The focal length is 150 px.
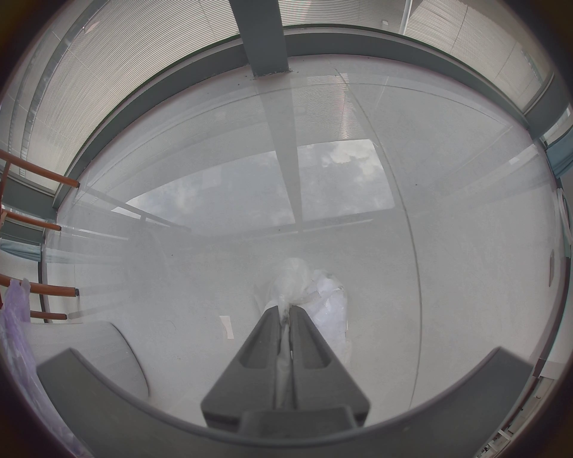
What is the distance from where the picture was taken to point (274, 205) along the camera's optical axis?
5.92 inches

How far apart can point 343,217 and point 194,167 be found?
0.613ft

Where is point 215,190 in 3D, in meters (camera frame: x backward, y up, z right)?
(-0.162, 0.044, -0.078)

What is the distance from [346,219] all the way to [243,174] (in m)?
0.116

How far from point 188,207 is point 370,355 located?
0.815 ft

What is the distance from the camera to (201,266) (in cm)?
14.9

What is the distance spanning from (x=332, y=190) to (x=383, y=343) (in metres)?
0.157

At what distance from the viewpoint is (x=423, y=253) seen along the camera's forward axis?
0.120 meters

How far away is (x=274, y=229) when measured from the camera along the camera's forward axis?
145 millimetres

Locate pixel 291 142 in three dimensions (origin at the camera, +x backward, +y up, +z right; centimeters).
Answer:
(-16.2, 9.9, 0.8)

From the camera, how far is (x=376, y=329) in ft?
0.372

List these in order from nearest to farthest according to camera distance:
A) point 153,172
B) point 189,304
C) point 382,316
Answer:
point 382,316 < point 189,304 < point 153,172

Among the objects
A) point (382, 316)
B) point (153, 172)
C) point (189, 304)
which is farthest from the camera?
point (153, 172)

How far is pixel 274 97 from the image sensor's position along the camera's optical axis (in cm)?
18.2

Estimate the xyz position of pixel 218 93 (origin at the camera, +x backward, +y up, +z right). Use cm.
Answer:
(-20.3, 23.8, -11.5)

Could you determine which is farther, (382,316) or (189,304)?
(189,304)

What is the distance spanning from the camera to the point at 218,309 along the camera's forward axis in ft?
0.451

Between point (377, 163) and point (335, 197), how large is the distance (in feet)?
0.215

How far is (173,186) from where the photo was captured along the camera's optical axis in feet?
0.570

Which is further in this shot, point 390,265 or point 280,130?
point 280,130

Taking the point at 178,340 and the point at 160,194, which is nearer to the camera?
the point at 178,340

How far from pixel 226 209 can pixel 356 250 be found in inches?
5.30

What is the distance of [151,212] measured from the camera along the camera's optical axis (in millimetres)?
172
